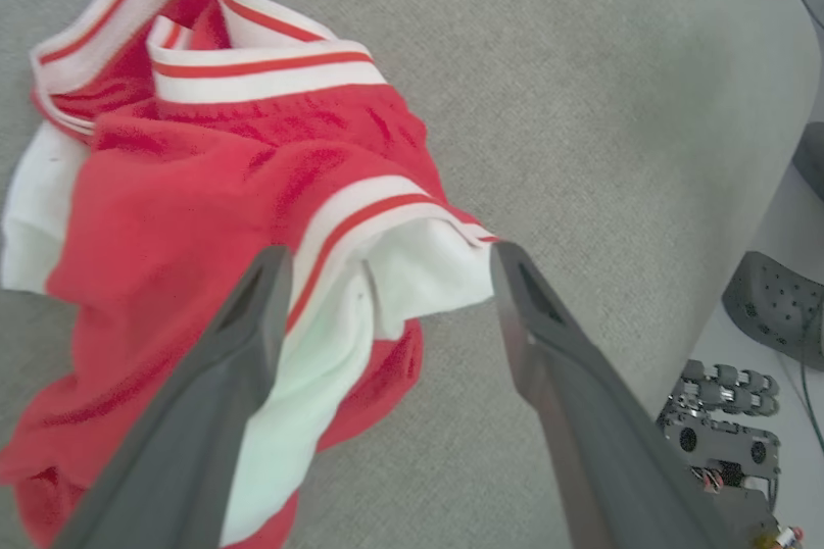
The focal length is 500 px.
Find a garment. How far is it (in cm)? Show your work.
Pixel: (226, 144)
Edge pixels: (3, 483), (365, 48)
Apparent size = √((365 - 3)² + (483 - 48)²) = 566 px
Actual size ≈ 16.4 cm
Distance from the camera = focal length × actual size / apparent size = 500 × 16.4 / 566 = 14.5 cm
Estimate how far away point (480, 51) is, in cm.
27.2
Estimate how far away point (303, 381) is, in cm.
12.4
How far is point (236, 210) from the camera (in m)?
0.125
